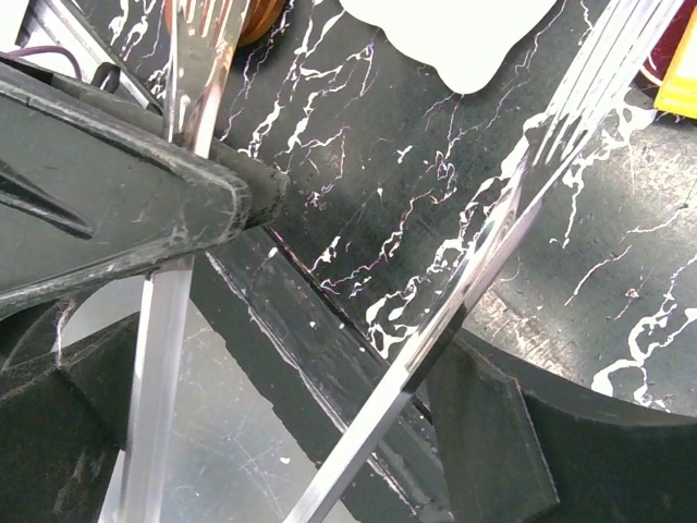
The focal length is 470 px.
the spot at pixel (342,130) vs the spot at pixel (501,132) depth delta - 5.8 cm.
the spot at pixel (342,130) to the spot at pixel (491,128) dist - 12.1 cm.
distance from the spot at pixel (501,132) to the spot at pixel (15,488) - 34.0 cm.
distance the spot at pixel (691,219) to the spot at pixel (524,50) - 15.0 cm.
